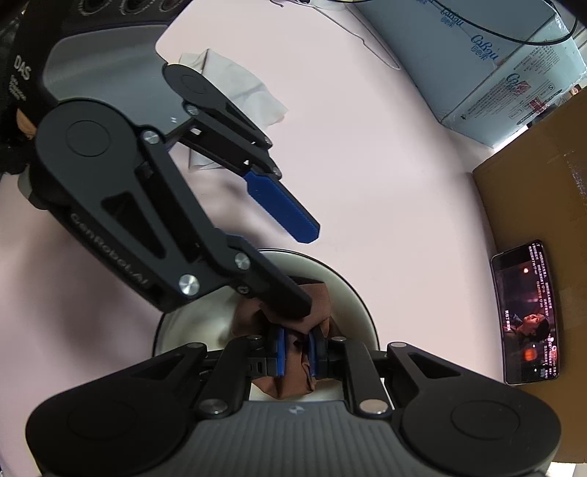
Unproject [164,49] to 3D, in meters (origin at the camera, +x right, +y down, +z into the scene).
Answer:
(-0.157, -0.252, 0.228)

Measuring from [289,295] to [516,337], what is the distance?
0.34m

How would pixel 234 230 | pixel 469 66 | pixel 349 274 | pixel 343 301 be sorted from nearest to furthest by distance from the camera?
pixel 343 301, pixel 234 230, pixel 349 274, pixel 469 66

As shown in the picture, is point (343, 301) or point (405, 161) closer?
point (343, 301)

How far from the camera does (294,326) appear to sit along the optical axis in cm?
12.9

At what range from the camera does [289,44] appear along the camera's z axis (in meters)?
0.30

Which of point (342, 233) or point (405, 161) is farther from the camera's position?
point (405, 161)

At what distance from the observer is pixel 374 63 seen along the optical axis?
35.0cm

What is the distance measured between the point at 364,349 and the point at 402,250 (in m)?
0.19

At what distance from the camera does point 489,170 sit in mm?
314

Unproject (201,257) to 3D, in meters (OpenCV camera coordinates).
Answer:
(-0.037, -0.001, 0.105)

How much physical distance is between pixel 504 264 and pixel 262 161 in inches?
13.09

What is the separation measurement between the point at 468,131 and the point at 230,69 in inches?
15.70

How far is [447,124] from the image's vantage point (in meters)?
0.36

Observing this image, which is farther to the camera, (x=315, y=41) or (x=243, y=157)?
(x=315, y=41)

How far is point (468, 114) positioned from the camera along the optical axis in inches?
12.97

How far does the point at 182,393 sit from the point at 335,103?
32.4 cm

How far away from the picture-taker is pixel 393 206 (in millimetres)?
270

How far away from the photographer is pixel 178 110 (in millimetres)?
114

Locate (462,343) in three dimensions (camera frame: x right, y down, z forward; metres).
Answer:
(0.187, 0.094, 0.256)

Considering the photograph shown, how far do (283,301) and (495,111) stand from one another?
1.515 ft

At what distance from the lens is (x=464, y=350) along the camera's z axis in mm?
254

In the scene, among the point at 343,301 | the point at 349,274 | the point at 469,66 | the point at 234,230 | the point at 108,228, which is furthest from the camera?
the point at 469,66
